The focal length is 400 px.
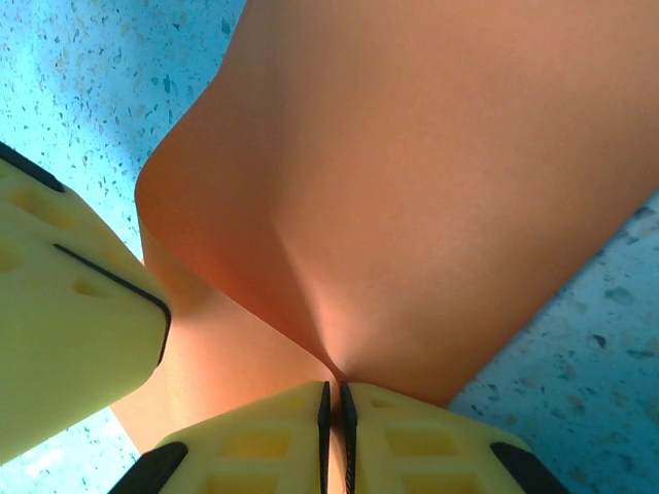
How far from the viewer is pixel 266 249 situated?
102 millimetres

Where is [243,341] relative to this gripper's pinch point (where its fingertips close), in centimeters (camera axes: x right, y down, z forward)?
(-2.5, -1.0, 1.6)

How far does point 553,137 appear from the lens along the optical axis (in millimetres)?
68

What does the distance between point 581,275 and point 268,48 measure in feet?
0.274

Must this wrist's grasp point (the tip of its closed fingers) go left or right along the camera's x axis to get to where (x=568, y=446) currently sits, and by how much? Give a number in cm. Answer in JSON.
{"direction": "right", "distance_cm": 4.1}

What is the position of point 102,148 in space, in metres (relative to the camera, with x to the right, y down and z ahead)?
(-0.079, -0.036, 0.139)

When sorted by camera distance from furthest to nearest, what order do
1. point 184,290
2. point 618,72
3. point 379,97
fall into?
point 184,290
point 379,97
point 618,72

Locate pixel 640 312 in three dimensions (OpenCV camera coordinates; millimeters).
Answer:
(49, 10, 64)

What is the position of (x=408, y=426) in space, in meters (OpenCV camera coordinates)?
(0.013, 0.030, 0.069)

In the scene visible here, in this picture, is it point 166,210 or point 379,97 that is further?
point 166,210

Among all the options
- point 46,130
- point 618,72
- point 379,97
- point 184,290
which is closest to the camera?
point 618,72

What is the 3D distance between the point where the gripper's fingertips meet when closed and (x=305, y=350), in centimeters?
1.4

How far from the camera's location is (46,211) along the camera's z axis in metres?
0.074

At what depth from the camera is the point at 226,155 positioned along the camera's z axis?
10.7 cm

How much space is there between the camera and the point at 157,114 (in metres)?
0.121

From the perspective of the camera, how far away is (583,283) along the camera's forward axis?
67 mm

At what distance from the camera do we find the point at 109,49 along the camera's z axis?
131 mm

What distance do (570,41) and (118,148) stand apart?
13.0cm

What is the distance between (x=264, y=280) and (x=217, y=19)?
0.228 ft

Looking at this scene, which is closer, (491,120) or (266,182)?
(491,120)

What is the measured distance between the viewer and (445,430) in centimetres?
6.7

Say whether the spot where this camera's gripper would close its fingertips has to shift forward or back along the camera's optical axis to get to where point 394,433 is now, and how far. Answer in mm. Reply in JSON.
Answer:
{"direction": "back", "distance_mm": 25}

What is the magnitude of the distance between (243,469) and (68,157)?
5.72 inches

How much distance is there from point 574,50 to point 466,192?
0.092ft

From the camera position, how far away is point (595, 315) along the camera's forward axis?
0.219ft

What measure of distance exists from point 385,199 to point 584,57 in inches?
1.62

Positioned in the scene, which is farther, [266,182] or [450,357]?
[266,182]
